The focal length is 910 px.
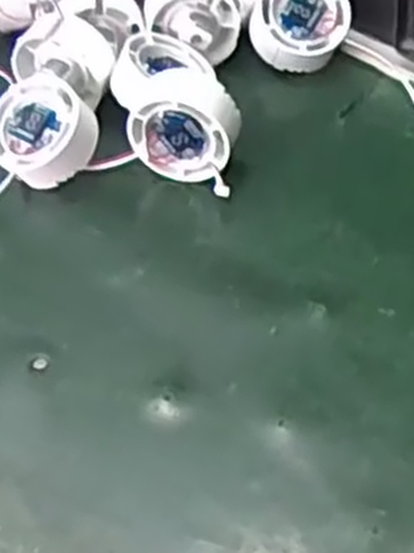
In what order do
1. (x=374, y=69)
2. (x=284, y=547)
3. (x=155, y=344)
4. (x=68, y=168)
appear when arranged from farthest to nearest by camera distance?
(x=374, y=69) → (x=68, y=168) → (x=155, y=344) → (x=284, y=547)

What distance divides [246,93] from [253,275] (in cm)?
14.3

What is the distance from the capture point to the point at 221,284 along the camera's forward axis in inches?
17.21

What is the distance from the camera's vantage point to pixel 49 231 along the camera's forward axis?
18.78 inches

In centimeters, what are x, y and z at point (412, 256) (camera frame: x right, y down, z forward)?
(9.9, -1.0, 43.8)

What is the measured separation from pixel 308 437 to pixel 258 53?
0.849 ft

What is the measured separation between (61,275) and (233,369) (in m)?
0.107

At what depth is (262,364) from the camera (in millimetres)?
401

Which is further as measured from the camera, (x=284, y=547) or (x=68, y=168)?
(x=68, y=168)

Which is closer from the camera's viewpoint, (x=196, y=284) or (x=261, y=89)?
(x=196, y=284)

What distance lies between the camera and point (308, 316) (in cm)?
41.9

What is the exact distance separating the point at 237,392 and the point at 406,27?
25.6 centimetres

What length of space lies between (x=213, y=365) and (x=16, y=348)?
92 millimetres

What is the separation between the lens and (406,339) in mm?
405

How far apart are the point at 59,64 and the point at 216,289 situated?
6.79 inches

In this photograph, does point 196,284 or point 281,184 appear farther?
point 281,184

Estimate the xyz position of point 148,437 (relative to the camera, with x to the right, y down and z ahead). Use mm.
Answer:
(-25, 68, 379)

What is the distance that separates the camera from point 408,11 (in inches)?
20.53

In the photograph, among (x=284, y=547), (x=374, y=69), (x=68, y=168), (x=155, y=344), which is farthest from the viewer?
(x=374, y=69)

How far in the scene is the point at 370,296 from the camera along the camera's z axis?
424 mm

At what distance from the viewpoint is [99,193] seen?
0.508m

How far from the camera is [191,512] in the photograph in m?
0.352

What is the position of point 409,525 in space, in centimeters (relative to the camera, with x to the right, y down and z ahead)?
(7.7, 9.4, 34.1)
